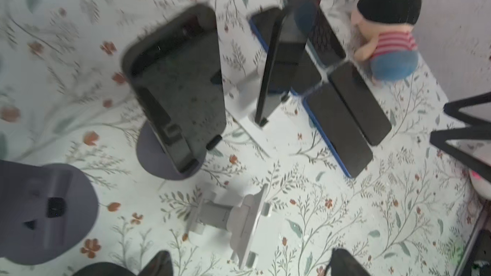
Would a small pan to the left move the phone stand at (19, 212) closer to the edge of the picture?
No
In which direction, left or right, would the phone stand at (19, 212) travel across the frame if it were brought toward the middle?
Right
